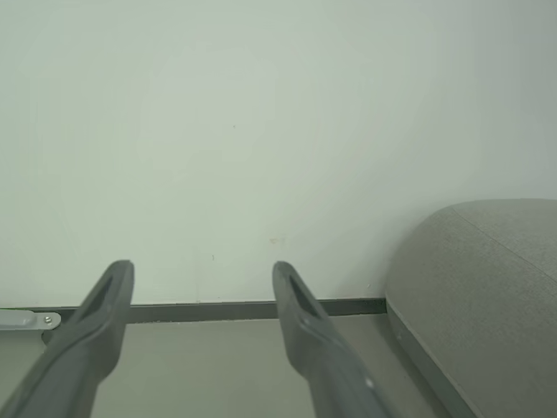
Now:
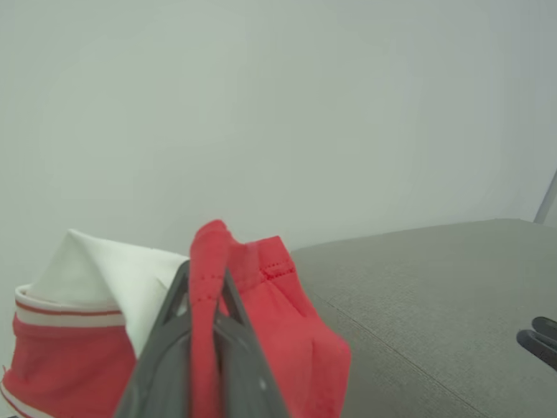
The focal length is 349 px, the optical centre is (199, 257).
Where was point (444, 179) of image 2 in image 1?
out of view
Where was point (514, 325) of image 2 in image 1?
out of view
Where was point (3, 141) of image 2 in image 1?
[219, 59]
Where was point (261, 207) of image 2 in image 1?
[452, 147]
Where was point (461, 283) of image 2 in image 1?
out of view
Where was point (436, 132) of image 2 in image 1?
out of view
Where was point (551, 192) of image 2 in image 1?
out of view
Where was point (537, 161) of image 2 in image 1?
out of view
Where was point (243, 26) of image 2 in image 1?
out of view
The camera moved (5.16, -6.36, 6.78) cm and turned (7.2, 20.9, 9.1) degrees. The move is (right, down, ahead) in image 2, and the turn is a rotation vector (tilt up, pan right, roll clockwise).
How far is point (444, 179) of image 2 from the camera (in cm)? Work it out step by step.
In image 1: out of view, so can't triangulate
Depth ≈ 95.1 cm
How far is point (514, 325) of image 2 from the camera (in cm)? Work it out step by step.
In image 1: out of view, so can't triangulate
Depth ≈ 46.4 cm
